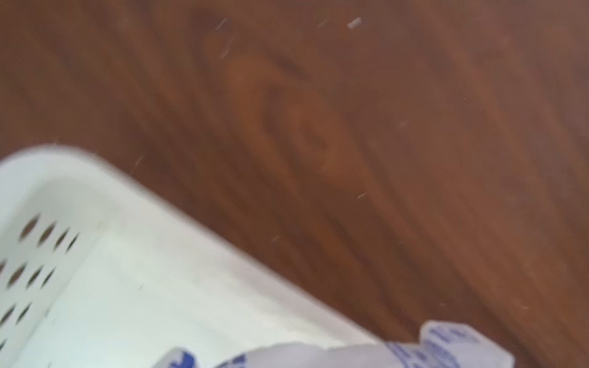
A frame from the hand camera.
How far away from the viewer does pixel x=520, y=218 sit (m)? Approximately 0.264 metres
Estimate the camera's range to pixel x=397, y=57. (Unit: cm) Approximately 25.5 centimetres
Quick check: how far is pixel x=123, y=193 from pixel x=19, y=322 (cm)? Approximately 8.1 centimetres
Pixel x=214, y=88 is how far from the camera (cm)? Approximately 22.2 centimetres
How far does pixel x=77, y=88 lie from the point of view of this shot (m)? Approximately 0.205 metres
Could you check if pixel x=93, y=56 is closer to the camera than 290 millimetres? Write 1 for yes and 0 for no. 1
